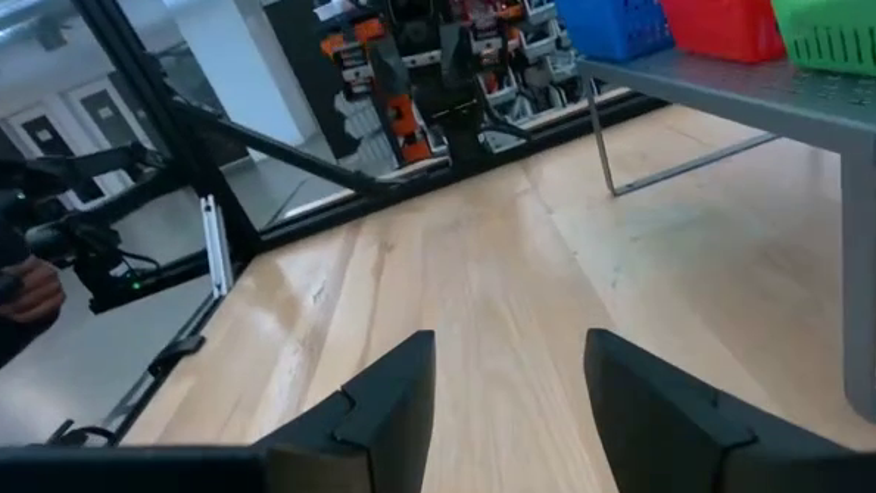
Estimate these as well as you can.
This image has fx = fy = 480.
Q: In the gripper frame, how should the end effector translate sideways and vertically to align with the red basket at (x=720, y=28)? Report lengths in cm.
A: right 13cm, up 9cm
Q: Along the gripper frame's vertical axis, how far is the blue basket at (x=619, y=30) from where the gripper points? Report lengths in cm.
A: up 9cm
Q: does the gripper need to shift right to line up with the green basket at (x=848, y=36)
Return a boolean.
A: true
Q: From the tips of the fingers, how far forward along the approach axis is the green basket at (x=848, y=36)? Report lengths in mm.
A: approx. 100mm
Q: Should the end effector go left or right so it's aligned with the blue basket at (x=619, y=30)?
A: right
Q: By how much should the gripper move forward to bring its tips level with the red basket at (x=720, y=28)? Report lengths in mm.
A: approx. 193mm
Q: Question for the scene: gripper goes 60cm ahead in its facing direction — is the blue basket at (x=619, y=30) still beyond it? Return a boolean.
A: false
